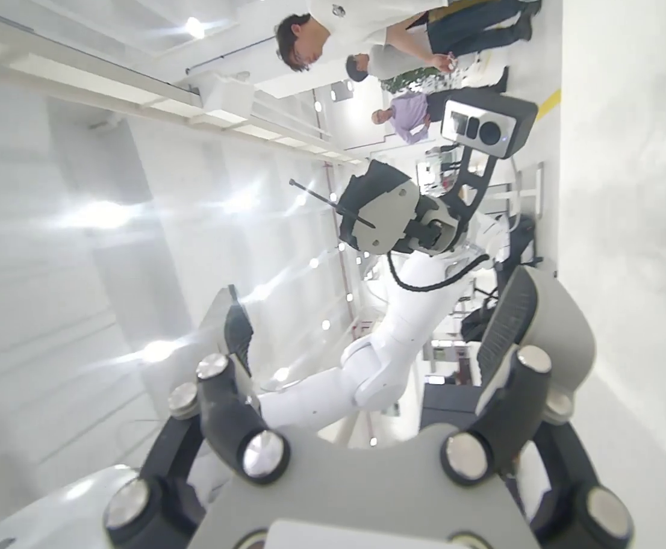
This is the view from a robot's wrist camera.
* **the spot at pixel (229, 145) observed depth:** 5.2 m
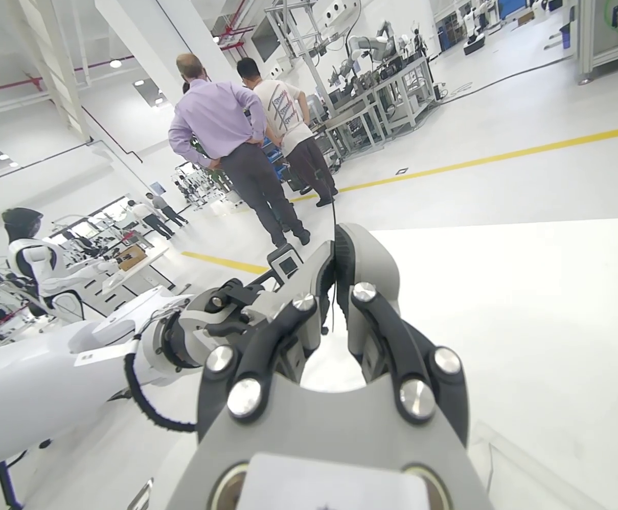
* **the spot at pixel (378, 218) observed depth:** 2.0 m
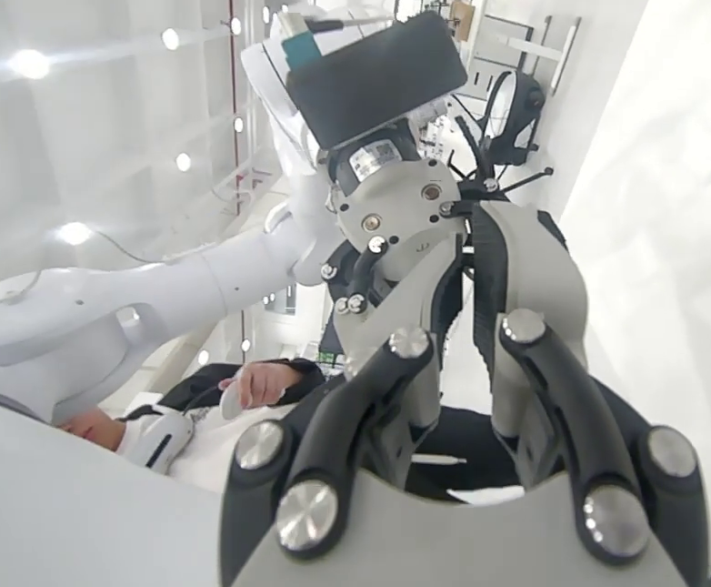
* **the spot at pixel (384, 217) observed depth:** 0.2 m
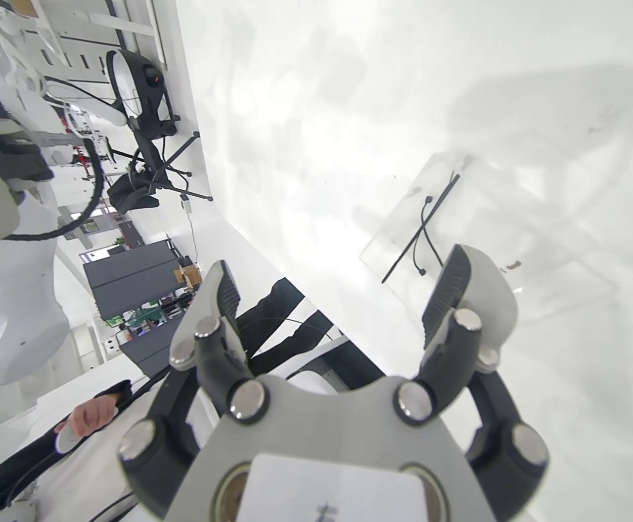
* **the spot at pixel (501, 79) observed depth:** 0.1 m
